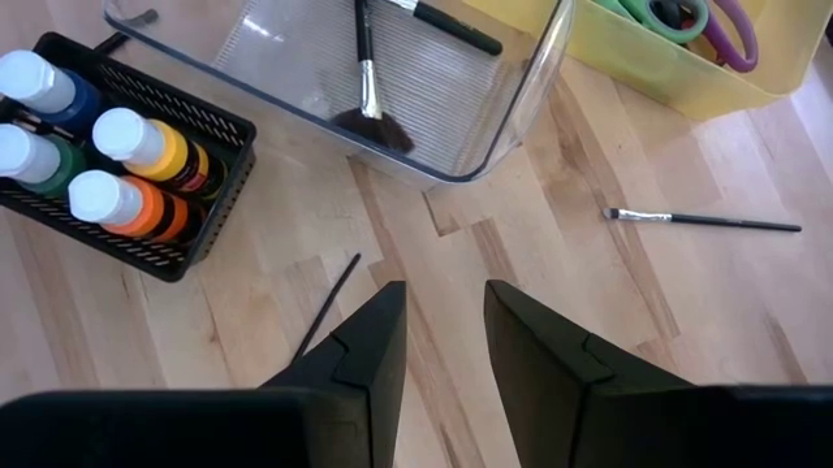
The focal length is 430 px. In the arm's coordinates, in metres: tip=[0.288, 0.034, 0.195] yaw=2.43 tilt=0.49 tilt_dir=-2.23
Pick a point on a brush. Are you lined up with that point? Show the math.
Brush: pixel (366, 121)
Spot straight below the gripper: (438, 294)
Error right in the image ≈ -0.055 m
Error up in the image ≈ 0.132 m
Image right, in the arm's axes = (cos(yaw), sin(yaw)) = (cos(2.43), sin(2.43)) = (-0.757, 0.653)
Image up, in the arm's axes = (-sin(yaw), cos(yaw)) = (-0.653, -0.757)
Move = error right · image right + error up · image up = -0.055 · (-0.757, 0.653) + 0.132 · (-0.653, -0.757) = (-0.045, -0.136) m
Target = tip + move = (0.288, 0.034) + (-0.045, -0.136) = (0.243, -0.102) m
Distance to move = √((-0.045)² + (-0.136)²) = 0.143 m
Lined up (within 0.02 m)? 0.143 ≥ 0.02, so no
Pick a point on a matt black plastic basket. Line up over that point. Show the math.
Matt black plastic basket: pixel (137, 91)
Spot straight below the gripper: (438, 294)
Error right in the image ≈ -0.203 m
Error up in the image ≈ 0.135 m
Image right, in the arm's axes = (cos(yaw), sin(yaw)) = (cos(2.43), sin(2.43)) = (-0.757, 0.653)
Image up, in the arm's axes = (-sin(yaw), cos(yaw)) = (-0.653, -0.757)
Move = error right · image right + error up · image up = -0.203 · (-0.757, 0.653) + 0.135 · (-0.653, -0.757) = (0.066, -0.235) m
Target = tip + move = (0.288, 0.034) + (0.066, -0.235) = (0.354, -0.201) m
Distance to move = √(0.066² + (-0.235)²) = 0.244 m
Lined up before moving (within 0.02 m)? 0.244 ≥ 0.02, so no
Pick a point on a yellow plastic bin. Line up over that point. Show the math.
Yellow plastic bin: pixel (710, 91)
Spot straight below the gripper: (438, 294)
Error right in the image ≈ 0.189 m
Error up in the image ≈ 0.141 m
Image right, in the arm's axes = (cos(yaw), sin(yaw)) = (cos(2.43), sin(2.43)) = (-0.757, 0.653)
Image up, in the arm's axes = (-sin(yaw), cos(yaw)) = (-0.653, -0.757)
Move = error right · image right + error up · image up = 0.189 · (-0.757, 0.653) + 0.141 · (-0.653, -0.757) = (-0.235, 0.017) m
Target = tip + move = (0.288, 0.034) + (-0.235, 0.017) = (0.053, 0.051) m
Distance to move = √((-0.235)² + 0.017²) = 0.236 m
Lined up before moving (within 0.02 m)? 0.236 ≥ 0.02, so no
